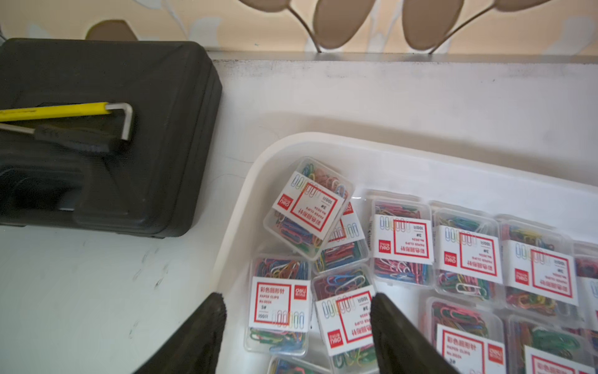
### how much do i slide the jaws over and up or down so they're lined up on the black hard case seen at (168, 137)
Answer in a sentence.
That's 11.2 cm to the left and 4.2 cm up.

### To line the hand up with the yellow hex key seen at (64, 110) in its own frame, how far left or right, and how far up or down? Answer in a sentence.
The in-plane displacement from the gripper axis to the yellow hex key seen at (64, 110) amounts to 20.5 cm to the left and 6.1 cm up.

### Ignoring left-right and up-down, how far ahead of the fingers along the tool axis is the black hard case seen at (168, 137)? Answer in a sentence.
The black hard case seen at (168, 137) is 11.7 cm ahead.

